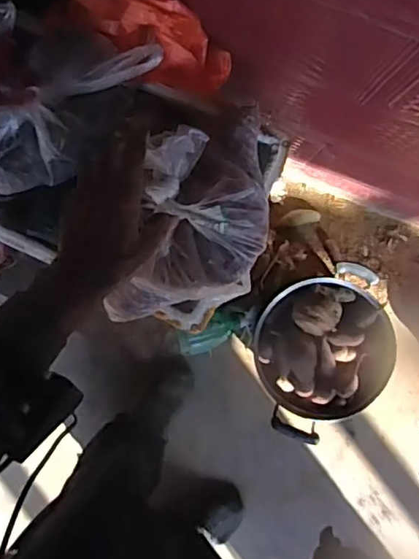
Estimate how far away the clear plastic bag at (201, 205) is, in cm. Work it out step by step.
Edge pixels: (252, 106), (122, 323)
Real size ≈ 27.8 cm
Size in the image = √((252 - 122)² + (323 - 106)²) = 253 px
Focal length ≈ 560 px
Depth = focal length × real size / size in the image = 560 × 27.8 / 253 = 61.5 cm
